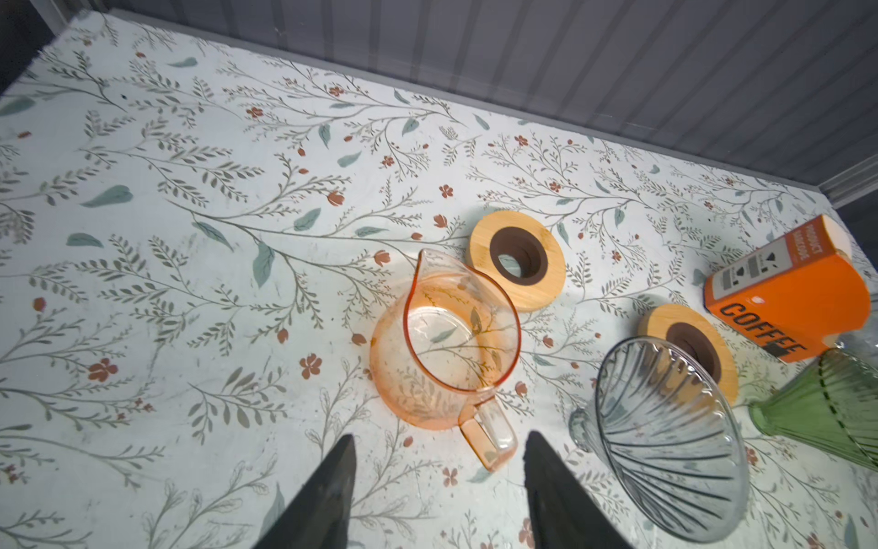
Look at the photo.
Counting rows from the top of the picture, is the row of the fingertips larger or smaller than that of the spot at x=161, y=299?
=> Larger.
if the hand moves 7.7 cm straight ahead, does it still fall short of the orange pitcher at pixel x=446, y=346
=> Yes.
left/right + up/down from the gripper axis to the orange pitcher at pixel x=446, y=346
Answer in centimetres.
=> right: 0.9 and down: 8.5
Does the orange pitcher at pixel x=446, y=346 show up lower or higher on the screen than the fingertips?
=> Higher.
